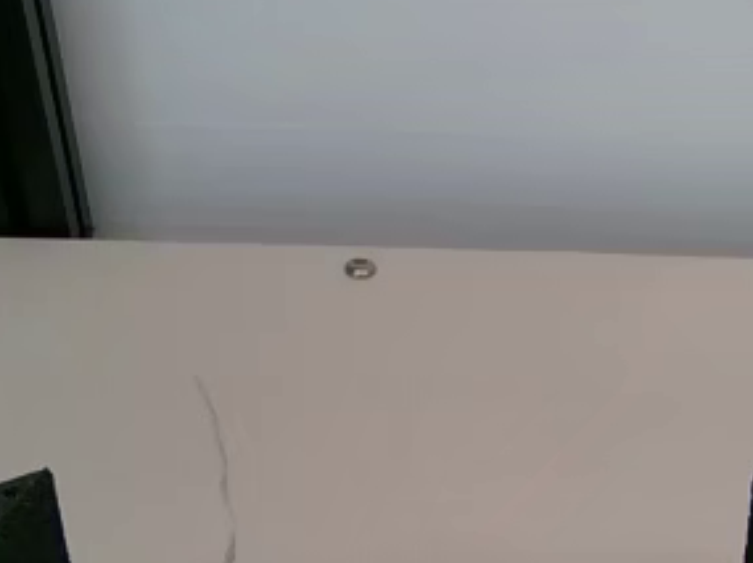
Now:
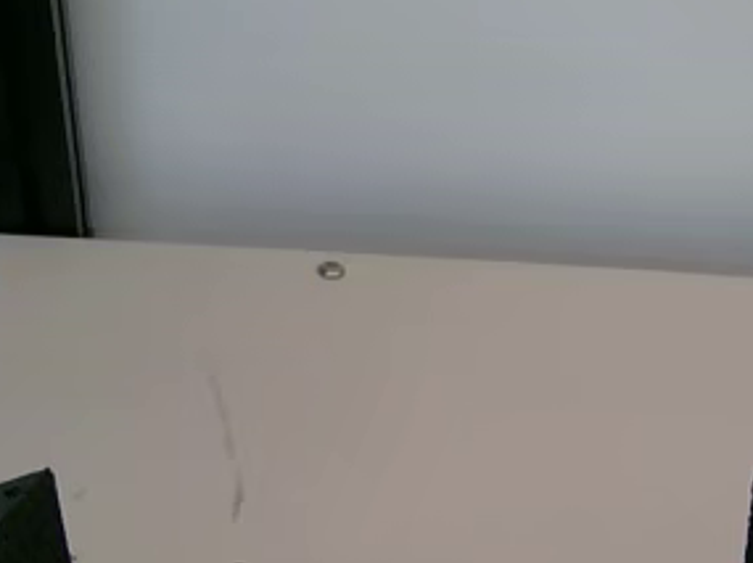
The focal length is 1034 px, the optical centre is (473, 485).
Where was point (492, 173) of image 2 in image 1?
[546, 151]
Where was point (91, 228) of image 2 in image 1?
[89, 228]
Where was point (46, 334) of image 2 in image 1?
[19, 352]
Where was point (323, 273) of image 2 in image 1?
[351, 271]
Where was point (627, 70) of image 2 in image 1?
[703, 23]
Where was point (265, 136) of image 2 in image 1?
[281, 116]
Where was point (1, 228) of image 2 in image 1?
out of view
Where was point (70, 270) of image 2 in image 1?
[55, 277]
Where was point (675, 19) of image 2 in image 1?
out of view
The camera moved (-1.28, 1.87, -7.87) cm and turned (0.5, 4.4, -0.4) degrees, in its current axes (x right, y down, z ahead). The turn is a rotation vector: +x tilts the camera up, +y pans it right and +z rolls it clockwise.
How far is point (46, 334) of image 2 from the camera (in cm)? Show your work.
Match in image 1: (19, 352)
Lens distortion: small
Without the rotation = (19, 352) rotated by (-0.5, -4.4, 0.4) degrees = (-78, 353)
Parallax in x = -78 − 46 = -124 px
Pixels from centre = -78 − 473 = -551 px
Depth = (focal length × move right − pixels from centre × move ahead) ÷ parallax = (1034 × (-1.28) − (-551) × (-7.87)) ÷ (-124) = (-1323.52 − 4336.37) ÷ (-124) = -5659.89 ÷ (-124) = 45.6 cm
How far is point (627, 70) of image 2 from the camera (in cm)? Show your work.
Match in image 1: (703, 23)
Lens distortion: small
Without the rotation = (703, 23) rotated by (-0.5, -4.4, 0.4) degrees = (623, 41)
Parallax in y = 41 − 70 = -29 px
Pixels from centre = 41 − 485 = -444 px
Depth = (focal length × move down − pixels from centre × move ahead) ÷ parallax = (1034 × 1.87 − (-444) × (-7.87)) ÷ (-29) = (1933.58 − 3494.28) ÷ (-29) = -1560.7 ÷ (-29) = 53.8 cm
